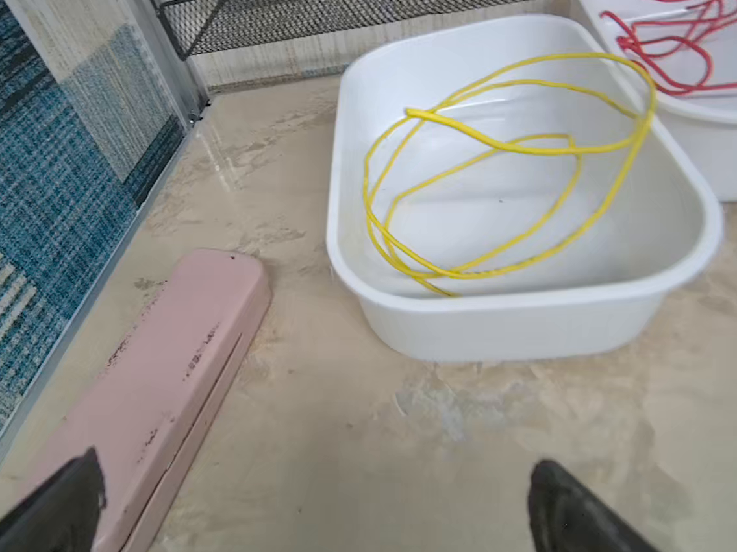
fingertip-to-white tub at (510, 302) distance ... 10.9 centimeters
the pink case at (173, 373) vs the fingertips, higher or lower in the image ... higher
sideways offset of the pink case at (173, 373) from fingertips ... 7.2 centimeters to the left
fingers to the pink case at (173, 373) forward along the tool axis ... 11.6 centimeters
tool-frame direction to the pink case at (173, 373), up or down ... down
